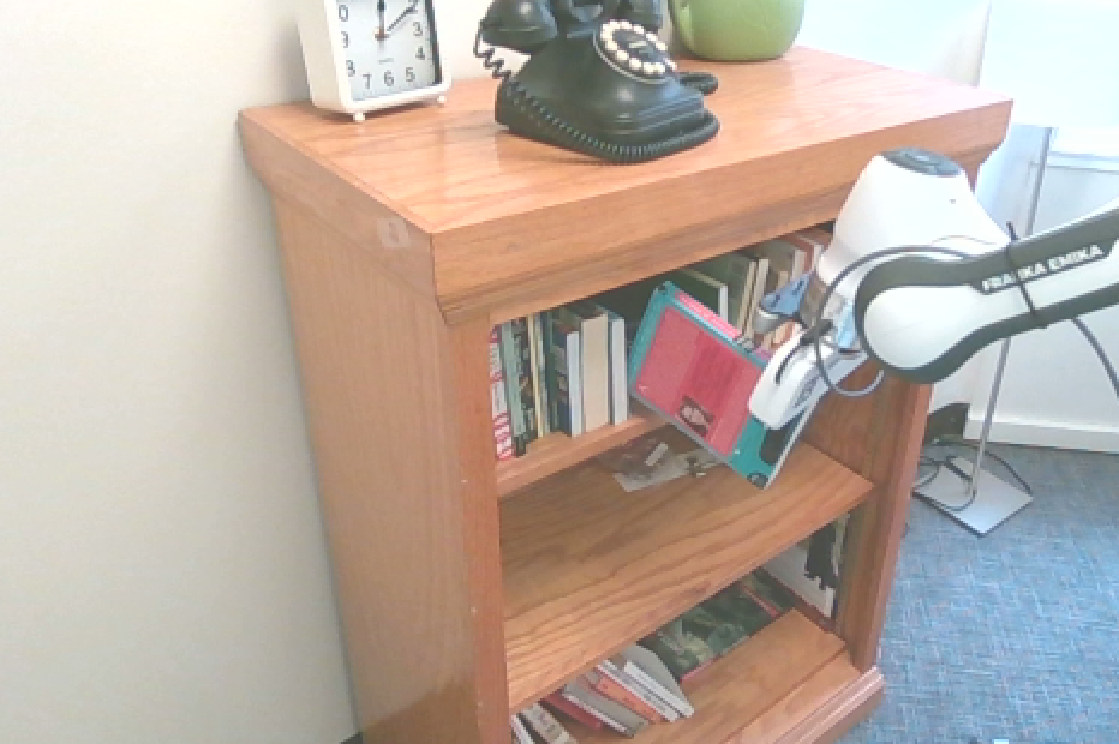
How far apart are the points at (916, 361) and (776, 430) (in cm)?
26.8
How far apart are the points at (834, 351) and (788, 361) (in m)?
0.063
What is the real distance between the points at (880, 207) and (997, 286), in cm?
15.0
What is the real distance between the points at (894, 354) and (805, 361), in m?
0.126
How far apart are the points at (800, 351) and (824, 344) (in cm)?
4.1
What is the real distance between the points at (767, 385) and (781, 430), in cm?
12.0
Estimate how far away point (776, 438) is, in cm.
97.6
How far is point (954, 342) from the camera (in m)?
0.707
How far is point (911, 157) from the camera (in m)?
0.806
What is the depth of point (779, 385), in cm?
85.4
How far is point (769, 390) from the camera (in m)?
0.861
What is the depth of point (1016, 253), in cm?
67.2
